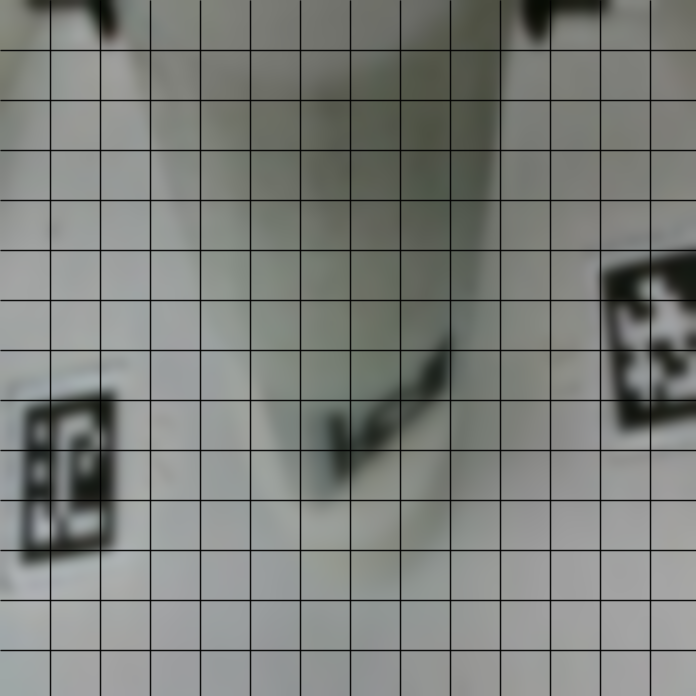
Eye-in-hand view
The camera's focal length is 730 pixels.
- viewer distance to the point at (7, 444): 6.2 inches
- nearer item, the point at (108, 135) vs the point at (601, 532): The point at (601, 532)
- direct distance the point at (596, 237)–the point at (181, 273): 3.5 inches
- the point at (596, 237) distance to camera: 6.0 inches
